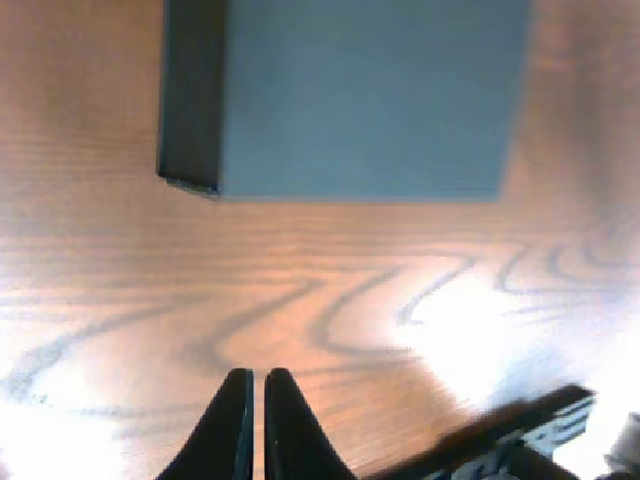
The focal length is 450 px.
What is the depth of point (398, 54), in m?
0.23
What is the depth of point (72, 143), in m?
0.24
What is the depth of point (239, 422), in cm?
6.9
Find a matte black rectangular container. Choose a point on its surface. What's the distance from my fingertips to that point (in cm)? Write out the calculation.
Where the fingertips would meet: pixel (251, 390), depth ≈ 9.5 cm
Matte black rectangular container: pixel (340, 94), depth ≈ 21.6 cm
Forward = object depth - fingertip depth = 21.6 - 9.5 = 12.1 cm
Right of the fingertips ≈ 4.2 cm
Down from the fingertips ≈ -10.0 cm
Distance = √(forward² + right² + down²) = √(12.1² + 4.2² + (-10.0)²) = 16.2 cm
